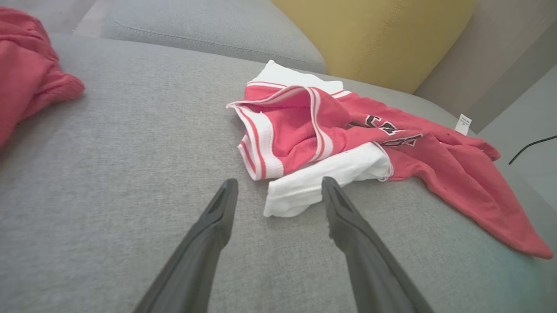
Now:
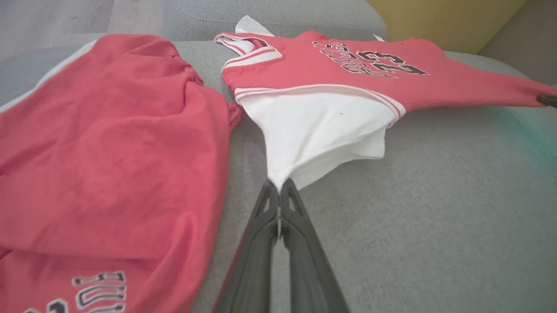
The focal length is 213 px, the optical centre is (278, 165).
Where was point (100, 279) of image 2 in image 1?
out of view
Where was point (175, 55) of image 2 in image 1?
[32, 29]
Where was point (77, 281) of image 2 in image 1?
out of view
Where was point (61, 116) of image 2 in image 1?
out of view
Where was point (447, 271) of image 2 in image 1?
[277, 282]
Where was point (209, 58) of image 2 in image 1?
[93, 47]
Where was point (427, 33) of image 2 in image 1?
[360, 70]
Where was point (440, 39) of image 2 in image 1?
[371, 76]
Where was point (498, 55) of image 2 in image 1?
[429, 97]
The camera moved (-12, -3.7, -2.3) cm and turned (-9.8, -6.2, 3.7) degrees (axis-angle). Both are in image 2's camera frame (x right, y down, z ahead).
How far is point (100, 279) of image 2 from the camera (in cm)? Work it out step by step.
In image 1: out of view, so can't triangulate
Depth: about 11.0 cm
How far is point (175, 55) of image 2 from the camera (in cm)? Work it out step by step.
In image 1: (32, 29)
Lens distortion: too large to triangulate
Depth: about 20.5 cm
